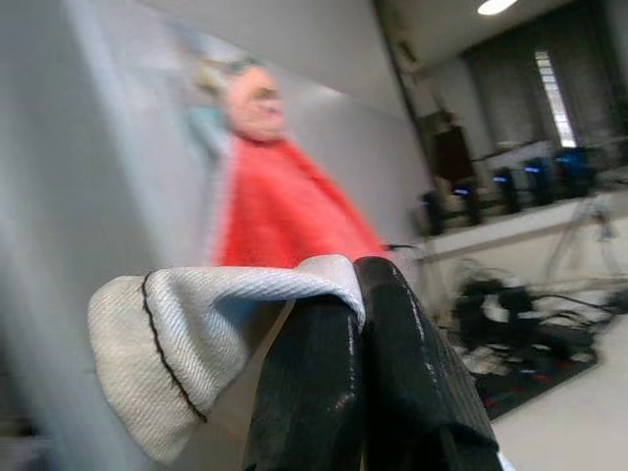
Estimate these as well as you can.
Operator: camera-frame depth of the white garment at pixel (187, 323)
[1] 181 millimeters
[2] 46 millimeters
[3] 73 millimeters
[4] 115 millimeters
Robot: 3
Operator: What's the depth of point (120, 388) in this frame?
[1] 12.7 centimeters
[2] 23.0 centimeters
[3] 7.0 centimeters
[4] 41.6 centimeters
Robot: 3
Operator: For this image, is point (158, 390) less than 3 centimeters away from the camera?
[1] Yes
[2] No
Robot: 2
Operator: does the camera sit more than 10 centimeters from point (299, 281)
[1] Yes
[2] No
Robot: 2
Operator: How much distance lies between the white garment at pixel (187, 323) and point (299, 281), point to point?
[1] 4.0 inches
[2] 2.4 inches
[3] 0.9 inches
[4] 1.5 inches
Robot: 3
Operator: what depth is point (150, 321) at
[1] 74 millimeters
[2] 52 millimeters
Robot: 1
